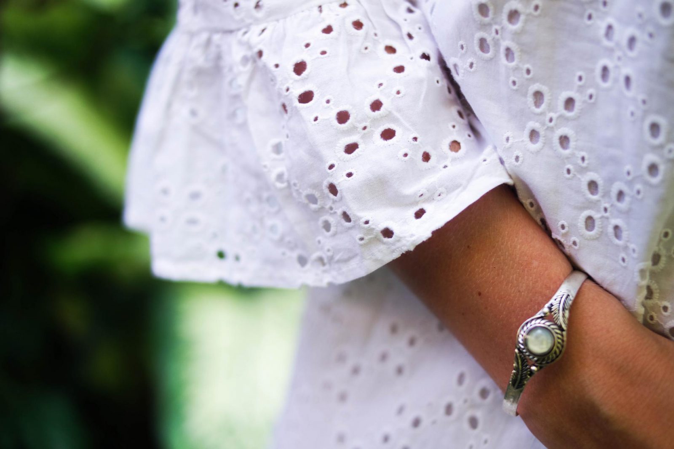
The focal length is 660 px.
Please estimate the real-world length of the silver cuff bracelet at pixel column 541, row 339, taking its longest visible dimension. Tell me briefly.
Looks like 58 millimetres.
